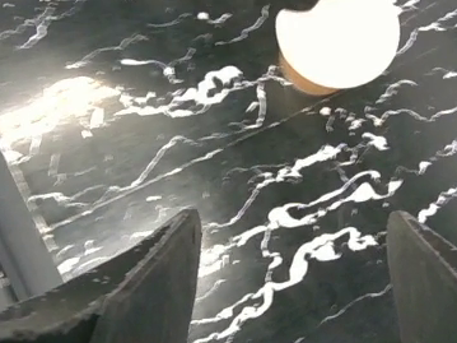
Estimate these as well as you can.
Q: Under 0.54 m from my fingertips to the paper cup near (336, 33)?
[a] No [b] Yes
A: [b] Yes
